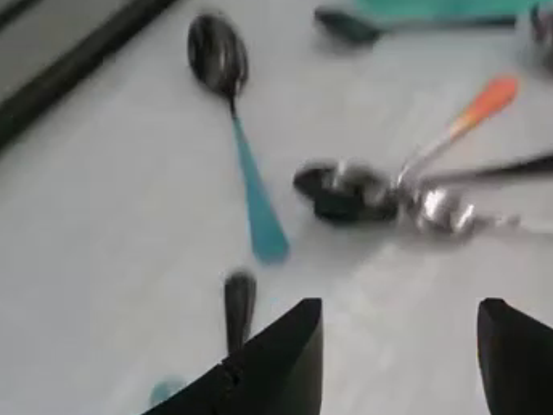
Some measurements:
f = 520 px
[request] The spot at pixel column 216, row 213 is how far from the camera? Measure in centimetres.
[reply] Approximately 32.6 cm.
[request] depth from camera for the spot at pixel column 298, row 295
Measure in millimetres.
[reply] 290 mm or so.
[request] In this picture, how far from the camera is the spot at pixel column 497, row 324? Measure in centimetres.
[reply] I'd estimate 8.6 cm.
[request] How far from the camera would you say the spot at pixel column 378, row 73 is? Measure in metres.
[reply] I'd estimate 0.389 m.
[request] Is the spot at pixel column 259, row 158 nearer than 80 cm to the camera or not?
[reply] yes
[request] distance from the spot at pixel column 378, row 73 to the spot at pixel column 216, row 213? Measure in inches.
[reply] About 6.5 in apart.
